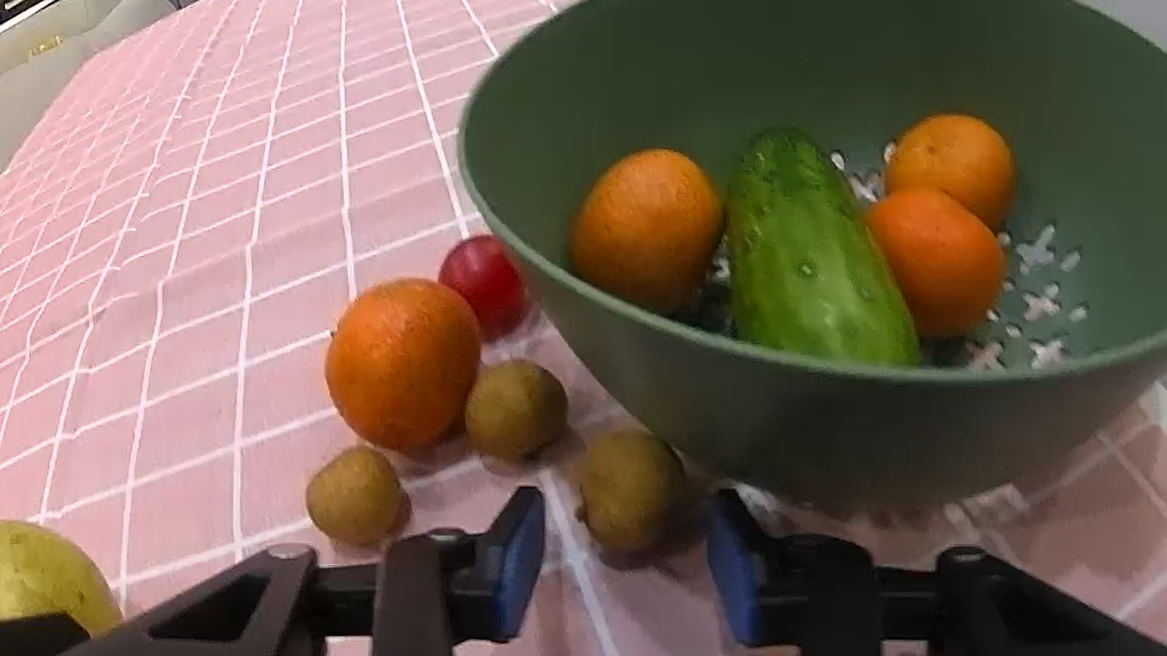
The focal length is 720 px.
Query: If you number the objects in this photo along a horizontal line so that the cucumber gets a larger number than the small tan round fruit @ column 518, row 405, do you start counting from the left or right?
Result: Left.
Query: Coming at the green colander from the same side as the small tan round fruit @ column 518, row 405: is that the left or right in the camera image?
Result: Left.
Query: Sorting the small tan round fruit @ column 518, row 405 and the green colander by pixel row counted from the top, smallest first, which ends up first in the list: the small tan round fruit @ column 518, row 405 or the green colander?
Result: The green colander.
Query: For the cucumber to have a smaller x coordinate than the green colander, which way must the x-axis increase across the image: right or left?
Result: Right.
